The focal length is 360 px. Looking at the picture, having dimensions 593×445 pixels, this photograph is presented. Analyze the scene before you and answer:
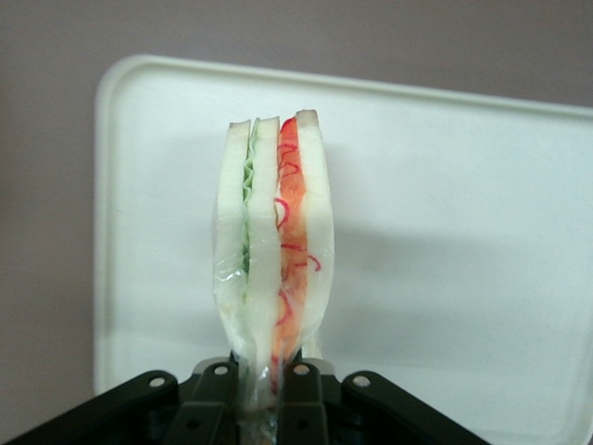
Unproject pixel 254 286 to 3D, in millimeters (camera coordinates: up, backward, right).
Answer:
(-23, -138, -17)

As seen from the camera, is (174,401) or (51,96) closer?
(174,401)

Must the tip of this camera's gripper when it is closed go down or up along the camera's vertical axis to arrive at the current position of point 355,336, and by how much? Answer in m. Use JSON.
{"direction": "down", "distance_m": 0.030}

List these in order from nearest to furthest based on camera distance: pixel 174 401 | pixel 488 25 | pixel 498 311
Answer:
1. pixel 174 401
2. pixel 488 25
3. pixel 498 311

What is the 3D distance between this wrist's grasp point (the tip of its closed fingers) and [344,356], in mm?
130

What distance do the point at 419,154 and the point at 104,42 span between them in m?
0.224

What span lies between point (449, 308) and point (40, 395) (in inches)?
12.84

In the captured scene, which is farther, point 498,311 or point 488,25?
point 498,311

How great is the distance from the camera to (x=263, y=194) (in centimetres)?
15.1

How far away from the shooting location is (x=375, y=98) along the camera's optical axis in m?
0.242

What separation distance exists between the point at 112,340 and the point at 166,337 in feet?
0.136

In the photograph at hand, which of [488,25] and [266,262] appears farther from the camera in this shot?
[488,25]

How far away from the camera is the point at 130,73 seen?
0.239 m

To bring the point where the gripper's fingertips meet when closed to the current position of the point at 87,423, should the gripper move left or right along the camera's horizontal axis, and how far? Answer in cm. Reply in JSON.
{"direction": "left", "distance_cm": 4.2}

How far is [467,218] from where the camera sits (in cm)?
25.7

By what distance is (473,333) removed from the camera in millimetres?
273

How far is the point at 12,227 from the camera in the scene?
0.259 metres

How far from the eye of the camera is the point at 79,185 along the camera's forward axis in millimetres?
253

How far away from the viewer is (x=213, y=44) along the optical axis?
0.775 ft

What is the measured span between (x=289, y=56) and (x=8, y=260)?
250 millimetres

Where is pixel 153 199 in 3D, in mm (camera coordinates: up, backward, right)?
(19, -253, -103)

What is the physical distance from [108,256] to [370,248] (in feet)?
0.625

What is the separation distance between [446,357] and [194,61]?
0.282 m

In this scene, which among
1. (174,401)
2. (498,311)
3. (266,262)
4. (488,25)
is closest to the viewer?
(174,401)

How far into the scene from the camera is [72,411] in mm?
95

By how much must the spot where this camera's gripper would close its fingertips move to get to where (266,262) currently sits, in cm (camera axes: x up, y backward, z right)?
(3.9, 2.3, -0.1)

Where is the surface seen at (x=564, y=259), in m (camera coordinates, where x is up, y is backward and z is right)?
(-0.023, -0.263, 0.196)
